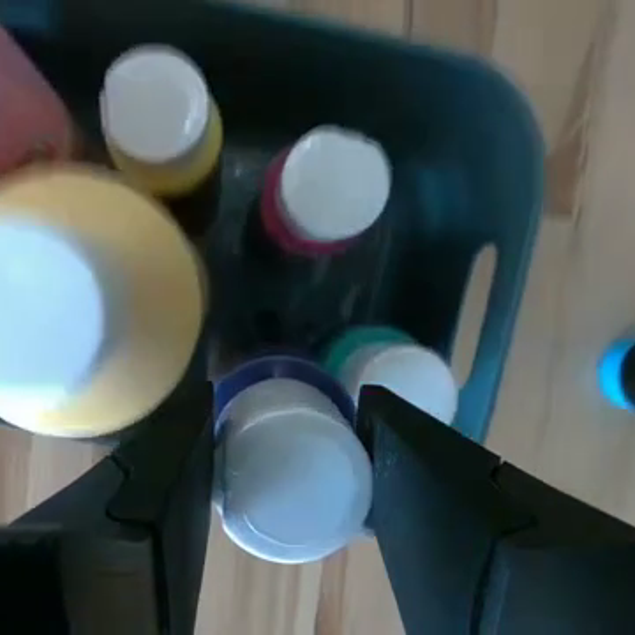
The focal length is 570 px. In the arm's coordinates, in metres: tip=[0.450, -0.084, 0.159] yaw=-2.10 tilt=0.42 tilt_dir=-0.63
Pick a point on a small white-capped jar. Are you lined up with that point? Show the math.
Small white-capped jar: at (284, 463)
Going straight down, the gripper lands at: (289, 421)
Error right in the picture ≈ -0.003 m
Error up in the picture ≈ -0.005 m
Picture right, in the arm's axes = (cos(yaw), sin(yaw)) = (cos(-2.10), sin(-2.10)) = (-0.505, -0.863)
Picture up, in the arm's axes = (-sin(yaw), cos(yaw)) = (0.863, -0.505)
Move = error right × picture right + error up × picture up = -0.003 × (-0.505, -0.863) + (-0.005) × (0.863, -0.505) = (-0.003, 0.005) m
New position = tip + move = (0.450, -0.084) + (-0.003, 0.005) = (0.447, -0.079) m
Length of the move = √((-0.003)² + 0.005²) = 0.006 m
Lined up (within 0.02 m)? 0.006 < 0.02, so yes
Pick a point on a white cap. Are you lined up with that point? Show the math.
White cap: at (237, 480)
Going straight down, the gripper lands at: (289, 421)
Error right in the picture ≈ -0.011 m
Error up in the picture ≈ -0.007 m
Picture right, in the arm's axes = (cos(yaw), sin(yaw)) = (cos(-2.10), sin(-2.10)) = (-0.505, -0.863)
Picture up, in the arm's axes = (-sin(yaw), cos(yaw)) = (0.863, -0.505)
Move = error right × picture right + error up × picture up = -0.011 × (-0.505, -0.863) + (-0.007) × (0.863, -0.505) = (0.000, 0.013) m
New position = tip + move = (0.450, -0.084) + (0.000, 0.013) = (0.450, -0.071) m
Length of the move = √(0.000² + 0.013²) = 0.013 m
Lined up (within 0.02 m)? 0.013 < 0.02, so yes
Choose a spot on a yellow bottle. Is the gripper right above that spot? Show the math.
Yellow bottle: at (50, 302)
Going straight down, the gripper lands at: (289, 421)
Error right in the picture ≈ -0.037 m
Error up in the picture ≈ 0.020 m
Picture right, in the arm's axes = (cos(yaw), sin(yaw)) = (cos(-2.10), sin(-2.10)) = (-0.505, -0.863)
Picture up, in the arm's axes = (-sin(yaw), cos(yaw)) = (0.863, -0.505)
Move = error right × picture right + error up × picture up = -0.037 × (-0.505, -0.863) + 0.020 × (0.863, -0.505) = (0.036, 0.022) m
New position = tip + move = (0.450, -0.084) + (0.036, 0.022) = (0.486, -0.062) m
Length of the move = √(0.036² + 0.022²) = 0.042 m
Lined up (within 0.02 m)? 0.042 ≥ 0.02, so no
